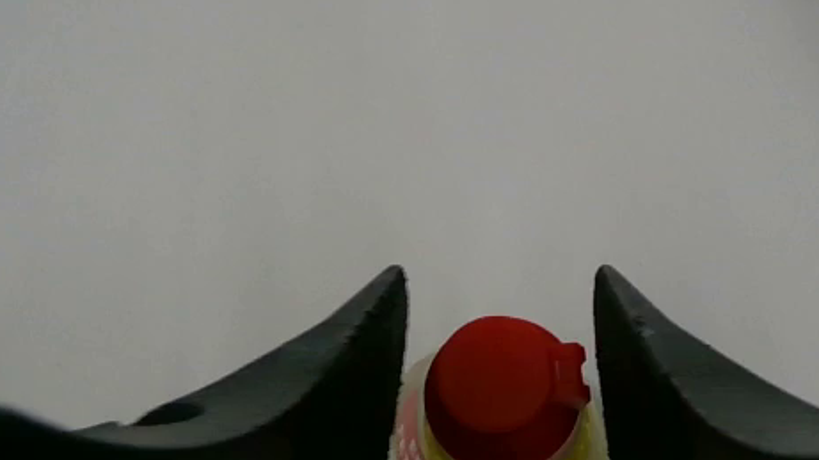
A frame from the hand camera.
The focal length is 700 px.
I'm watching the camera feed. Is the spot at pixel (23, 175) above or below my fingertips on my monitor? above
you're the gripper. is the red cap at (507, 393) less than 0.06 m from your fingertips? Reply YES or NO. YES
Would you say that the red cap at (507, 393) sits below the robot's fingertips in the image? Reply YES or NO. YES
